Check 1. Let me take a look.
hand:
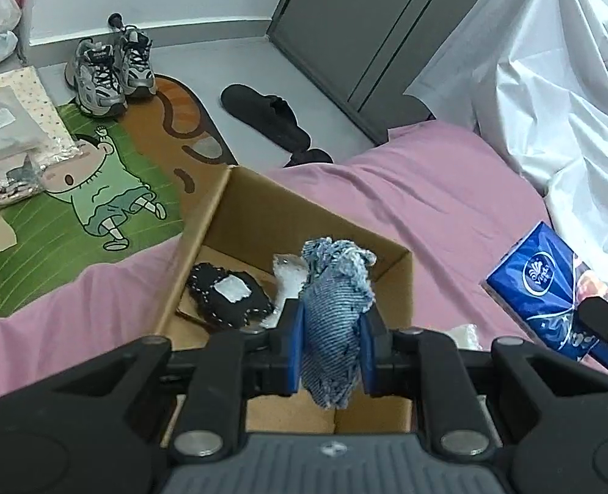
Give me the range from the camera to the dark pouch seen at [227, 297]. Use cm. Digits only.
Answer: 30.7
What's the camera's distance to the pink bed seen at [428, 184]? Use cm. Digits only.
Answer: 52.3
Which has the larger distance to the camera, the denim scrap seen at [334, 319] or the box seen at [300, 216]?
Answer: box
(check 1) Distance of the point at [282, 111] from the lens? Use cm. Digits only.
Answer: 115.8
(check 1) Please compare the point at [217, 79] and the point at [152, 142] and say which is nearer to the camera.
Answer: point at [152, 142]
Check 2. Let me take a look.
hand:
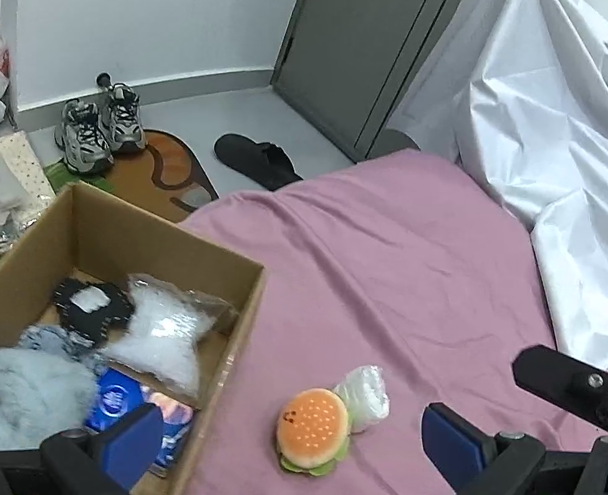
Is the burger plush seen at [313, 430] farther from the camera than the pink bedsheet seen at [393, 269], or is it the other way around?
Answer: pink bedsheet
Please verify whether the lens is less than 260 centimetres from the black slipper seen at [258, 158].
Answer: yes
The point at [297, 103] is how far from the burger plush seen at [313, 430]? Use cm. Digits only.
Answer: 134.5
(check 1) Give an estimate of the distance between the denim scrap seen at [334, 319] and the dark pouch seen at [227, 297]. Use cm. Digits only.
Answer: 18.3
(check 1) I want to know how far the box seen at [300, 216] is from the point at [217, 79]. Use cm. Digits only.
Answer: 105.2
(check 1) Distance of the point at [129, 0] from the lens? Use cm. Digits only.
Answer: 101.5
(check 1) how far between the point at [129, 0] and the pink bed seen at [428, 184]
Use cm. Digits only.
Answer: 97.5
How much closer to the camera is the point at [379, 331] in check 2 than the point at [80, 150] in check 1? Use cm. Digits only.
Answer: 49.8
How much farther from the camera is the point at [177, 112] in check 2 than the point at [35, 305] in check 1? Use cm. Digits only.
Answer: 101.6
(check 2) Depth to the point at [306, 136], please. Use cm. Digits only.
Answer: 139.8
